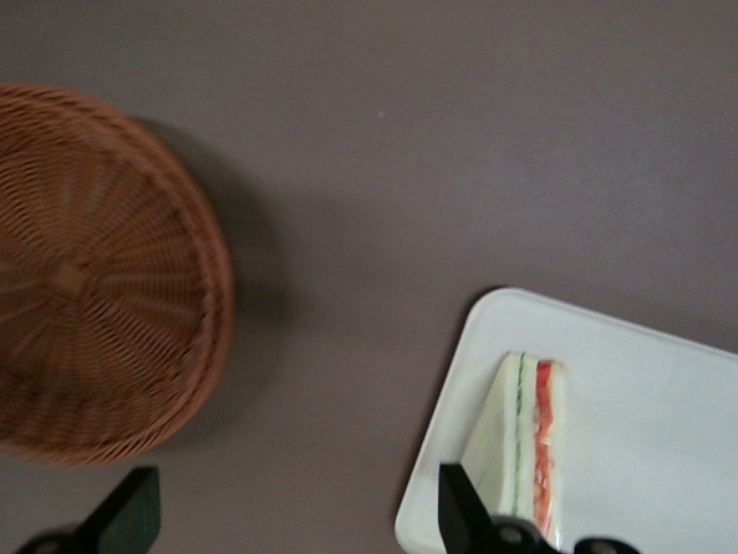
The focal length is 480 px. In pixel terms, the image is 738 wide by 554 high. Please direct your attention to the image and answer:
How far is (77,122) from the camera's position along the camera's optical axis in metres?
0.345

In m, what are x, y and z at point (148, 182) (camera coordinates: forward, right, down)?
(0.379, -0.173, -0.074)

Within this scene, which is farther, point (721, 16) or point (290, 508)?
point (290, 508)

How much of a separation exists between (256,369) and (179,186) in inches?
6.72

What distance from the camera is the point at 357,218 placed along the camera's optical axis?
0.393 metres

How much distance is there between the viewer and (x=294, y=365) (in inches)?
16.52

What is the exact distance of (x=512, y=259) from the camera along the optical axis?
0.393 meters

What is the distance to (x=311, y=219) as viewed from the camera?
395 millimetres

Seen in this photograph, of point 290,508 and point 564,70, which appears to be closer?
point 564,70

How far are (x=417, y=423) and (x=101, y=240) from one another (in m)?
0.309

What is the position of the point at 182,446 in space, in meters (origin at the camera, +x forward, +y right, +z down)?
(0.440, -0.171, 0.155)

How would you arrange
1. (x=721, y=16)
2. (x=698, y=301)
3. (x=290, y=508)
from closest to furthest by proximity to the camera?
(x=721, y=16), (x=698, y=301), (x=290, y=508)

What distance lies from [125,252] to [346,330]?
19.4 centimetres

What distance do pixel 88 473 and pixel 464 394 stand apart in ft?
1.178

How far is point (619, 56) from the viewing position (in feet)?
1.182

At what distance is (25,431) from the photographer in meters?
0.400

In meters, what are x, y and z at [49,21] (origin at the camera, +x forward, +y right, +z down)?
(0.375, -0.249, -0.198)

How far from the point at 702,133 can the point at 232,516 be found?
517 mm

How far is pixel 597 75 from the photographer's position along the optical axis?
36.4 centimetres

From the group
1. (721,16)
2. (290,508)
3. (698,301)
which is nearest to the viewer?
(721,16)

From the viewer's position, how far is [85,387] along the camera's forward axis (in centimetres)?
41.7

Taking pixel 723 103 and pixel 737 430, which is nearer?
pixel 723 103

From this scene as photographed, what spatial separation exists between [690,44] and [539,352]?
258mm
